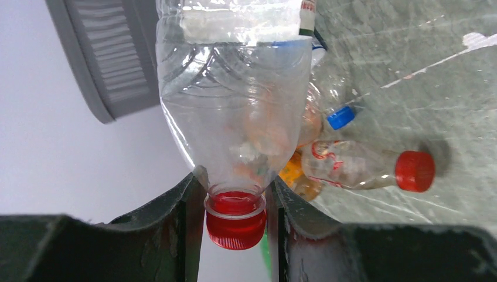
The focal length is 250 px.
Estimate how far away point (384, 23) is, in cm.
25.0
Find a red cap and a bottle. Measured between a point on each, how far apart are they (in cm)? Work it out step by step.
Red cap: at (415, 167), depth ≈ 24.0 cm
Bottle: at (347, 164), depth ≈ 30.2 cm
Difference across the image ≈ 4.0 cm
Depth difference = 30.2 − 24.0 = 6.2 cm
Total distance = √(difference across the image² + depth difference²) = √(4.0² + 6.2²) = 7.4 cm
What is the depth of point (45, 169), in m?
0.578
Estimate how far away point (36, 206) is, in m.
0.564
